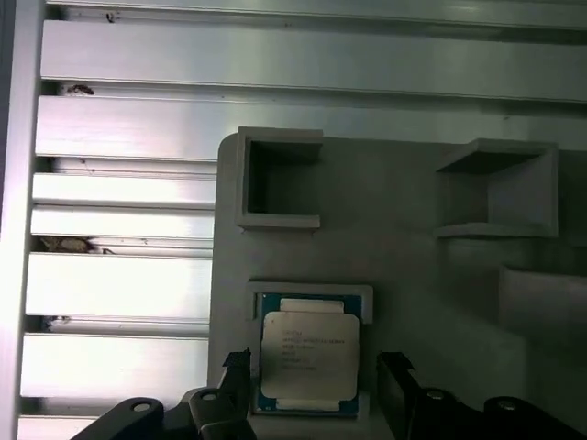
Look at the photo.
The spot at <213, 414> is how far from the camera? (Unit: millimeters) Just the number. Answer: 93
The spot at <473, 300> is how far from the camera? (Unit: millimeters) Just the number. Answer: 177
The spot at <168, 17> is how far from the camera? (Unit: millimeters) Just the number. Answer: 188
